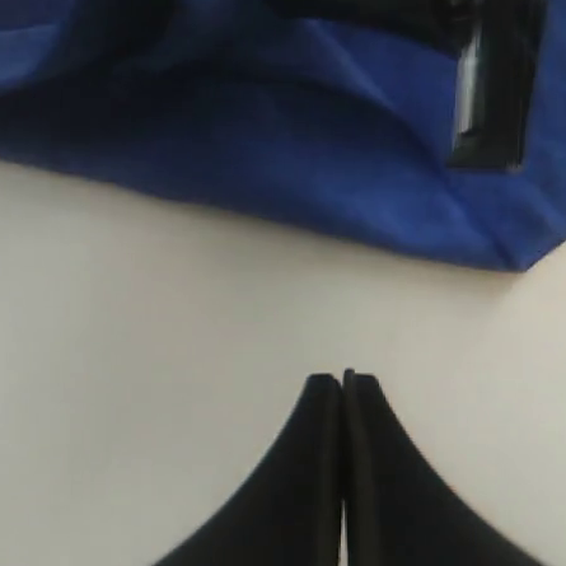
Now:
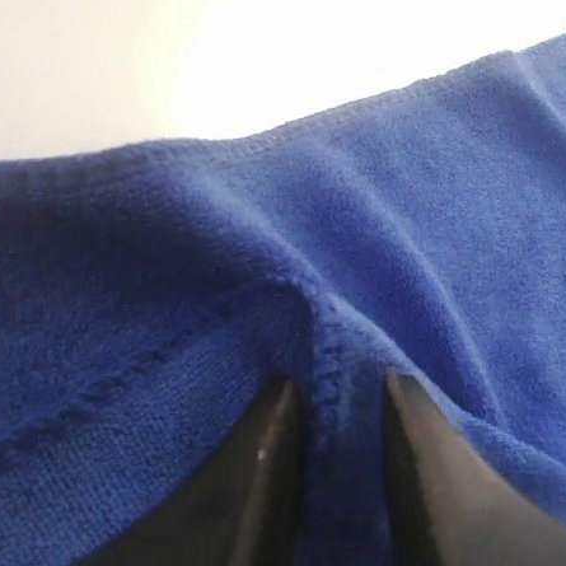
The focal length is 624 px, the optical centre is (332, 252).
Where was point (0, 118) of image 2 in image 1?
out of view
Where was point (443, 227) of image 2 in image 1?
out of view
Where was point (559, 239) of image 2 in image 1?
out of view
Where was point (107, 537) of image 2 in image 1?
on the gripper
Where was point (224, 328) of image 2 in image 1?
out of view
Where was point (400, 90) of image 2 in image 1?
out of view
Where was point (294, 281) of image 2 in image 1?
out of view
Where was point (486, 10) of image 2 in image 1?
out of view
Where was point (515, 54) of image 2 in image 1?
out of view
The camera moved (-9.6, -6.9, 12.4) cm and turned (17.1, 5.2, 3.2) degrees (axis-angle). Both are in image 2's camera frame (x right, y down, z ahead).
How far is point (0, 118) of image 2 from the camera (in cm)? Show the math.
In image 1: out of view, so can't triangulate
Depth: about 12.9 cm
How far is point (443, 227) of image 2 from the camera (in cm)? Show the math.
In image 1: out of view, so can't triangulate
Depth: about 18.2 cm
